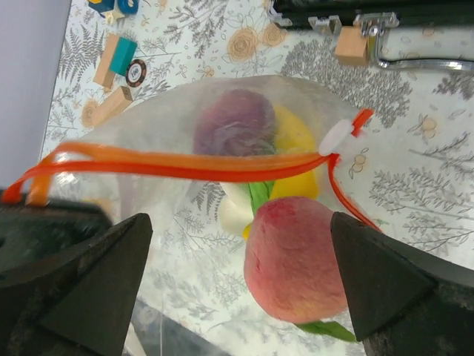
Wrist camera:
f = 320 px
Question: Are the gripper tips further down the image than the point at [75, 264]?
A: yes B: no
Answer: B

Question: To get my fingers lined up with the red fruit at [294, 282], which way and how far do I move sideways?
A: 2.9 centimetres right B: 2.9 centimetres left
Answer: A

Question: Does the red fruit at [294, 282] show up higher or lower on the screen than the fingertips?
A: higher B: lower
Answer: B

